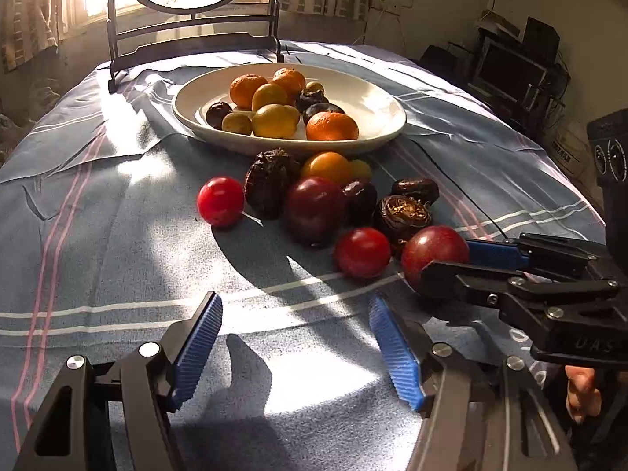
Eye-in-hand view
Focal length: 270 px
Exchanging the large dark red fruit near (316, 203) with the dark round fruit near (218, 111), does the dark round fruit near (218, 111) travel toward the image's right or left side?
right
Which way, right or left, should you tell someone standing in front of the camera and facing it to turn so the dark round fruit near (218, 111) is straight ahead?
right
